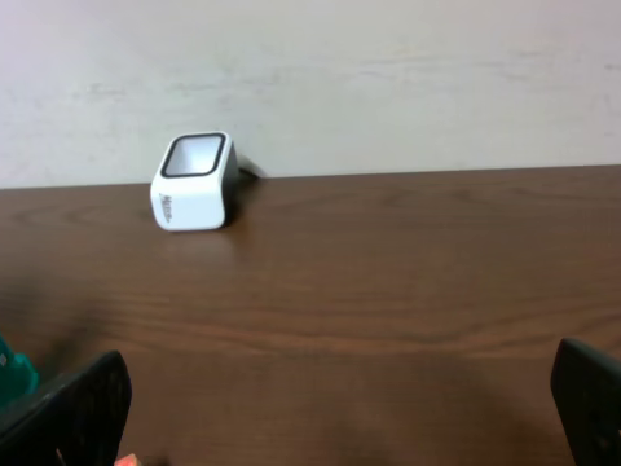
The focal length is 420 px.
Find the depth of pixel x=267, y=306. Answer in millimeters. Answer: 375 mm
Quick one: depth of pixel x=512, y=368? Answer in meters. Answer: 0.282 m
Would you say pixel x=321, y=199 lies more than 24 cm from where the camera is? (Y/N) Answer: Y
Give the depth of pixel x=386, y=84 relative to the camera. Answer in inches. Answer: 21.0 in
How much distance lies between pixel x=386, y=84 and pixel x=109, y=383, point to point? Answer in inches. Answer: 20.3 in
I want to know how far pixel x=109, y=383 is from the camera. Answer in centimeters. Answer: 9.0 cm
